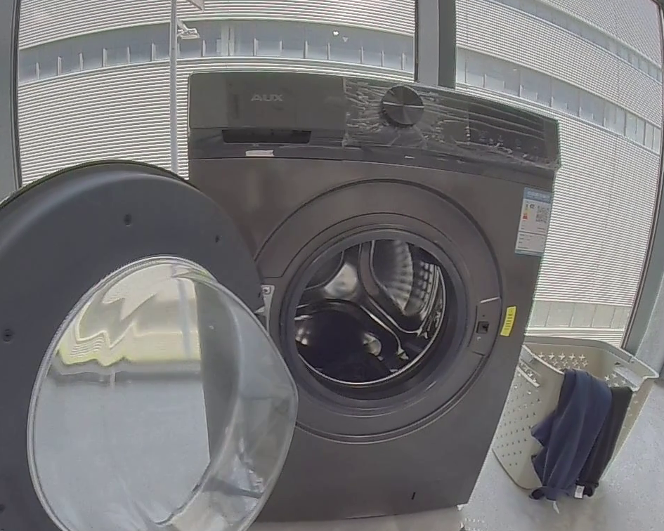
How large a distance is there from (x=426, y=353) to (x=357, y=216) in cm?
30.4

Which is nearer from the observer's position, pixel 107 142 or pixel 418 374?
pixel 418 374

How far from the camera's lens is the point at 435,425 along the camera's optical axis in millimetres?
651

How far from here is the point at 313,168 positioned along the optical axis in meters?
0.52

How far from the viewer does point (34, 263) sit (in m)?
0.19

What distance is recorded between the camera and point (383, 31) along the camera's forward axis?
121.7 cm

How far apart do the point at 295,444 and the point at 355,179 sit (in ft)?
1.51

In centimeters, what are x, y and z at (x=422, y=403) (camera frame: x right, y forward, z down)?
(17.4, 64.1, 24.8)

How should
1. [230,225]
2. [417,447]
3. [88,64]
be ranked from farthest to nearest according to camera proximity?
1. [88,64]
2. [417,447]
3. [230,225]

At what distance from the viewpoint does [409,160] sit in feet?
1.78

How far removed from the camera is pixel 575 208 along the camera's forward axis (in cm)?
156.9

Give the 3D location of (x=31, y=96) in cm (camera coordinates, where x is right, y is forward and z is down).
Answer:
(-101.7, 102.3, -67.5)

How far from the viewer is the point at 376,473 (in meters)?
0.65

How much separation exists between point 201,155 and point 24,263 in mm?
346

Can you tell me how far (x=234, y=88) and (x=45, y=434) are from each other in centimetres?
46.9

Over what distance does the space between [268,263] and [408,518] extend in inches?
25.69

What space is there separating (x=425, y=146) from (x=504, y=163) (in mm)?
139

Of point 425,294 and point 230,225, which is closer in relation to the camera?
point 230,225

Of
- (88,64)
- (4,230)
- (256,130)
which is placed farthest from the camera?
(88,64)

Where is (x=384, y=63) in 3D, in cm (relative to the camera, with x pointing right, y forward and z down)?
(19.1, 123.5, -70.0)

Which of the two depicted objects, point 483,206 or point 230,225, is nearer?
point 230,225

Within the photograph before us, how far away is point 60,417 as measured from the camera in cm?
19.7

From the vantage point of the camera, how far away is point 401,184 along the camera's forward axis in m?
0.56
